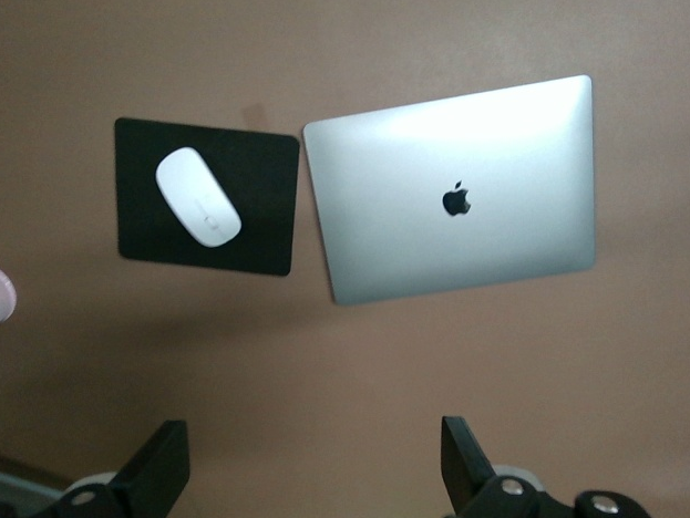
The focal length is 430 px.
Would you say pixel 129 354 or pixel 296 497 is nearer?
pixel 129 354

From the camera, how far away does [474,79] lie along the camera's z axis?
0.449m

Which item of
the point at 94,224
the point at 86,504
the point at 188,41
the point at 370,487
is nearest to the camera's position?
the point at 86,504

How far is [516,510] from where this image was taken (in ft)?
0.308

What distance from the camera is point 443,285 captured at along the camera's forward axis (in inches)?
19.65

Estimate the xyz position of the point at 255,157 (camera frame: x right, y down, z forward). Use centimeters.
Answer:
(-9.9, -11.1, 47.4)

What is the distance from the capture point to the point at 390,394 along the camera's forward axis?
545 mm

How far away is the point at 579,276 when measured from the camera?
0.500 meters

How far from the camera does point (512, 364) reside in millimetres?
531

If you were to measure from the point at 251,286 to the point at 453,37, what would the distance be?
349 millimetres

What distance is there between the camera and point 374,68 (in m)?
0.449

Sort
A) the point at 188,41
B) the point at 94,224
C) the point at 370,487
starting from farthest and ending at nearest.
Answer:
the point at 370,487
the point at 94,224
the point at 188,41

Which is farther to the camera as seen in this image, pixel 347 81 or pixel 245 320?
pixel 245 320

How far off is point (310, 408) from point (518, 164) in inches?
15.25

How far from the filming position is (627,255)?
19.38 inches

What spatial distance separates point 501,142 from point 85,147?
0.456m

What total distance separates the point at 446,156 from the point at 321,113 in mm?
142

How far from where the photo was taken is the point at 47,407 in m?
0.561

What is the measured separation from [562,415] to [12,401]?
0.720 metres

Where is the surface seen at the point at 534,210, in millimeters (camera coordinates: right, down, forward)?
(210, -53, 475)

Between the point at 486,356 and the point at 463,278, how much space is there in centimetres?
11.1

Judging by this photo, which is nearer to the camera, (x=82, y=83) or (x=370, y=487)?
(x=82, y=83)

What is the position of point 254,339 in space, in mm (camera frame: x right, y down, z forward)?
(-112, 99, 529)
